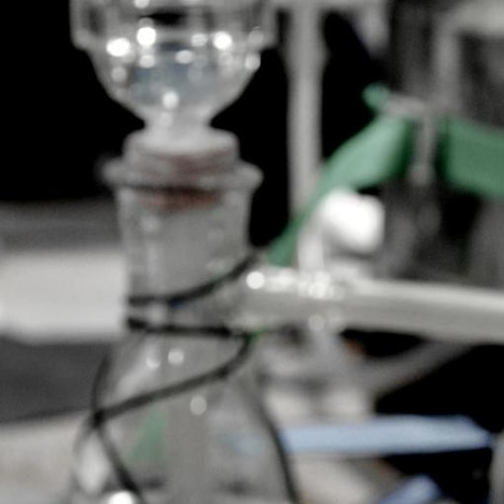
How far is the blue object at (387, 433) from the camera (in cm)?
84.2
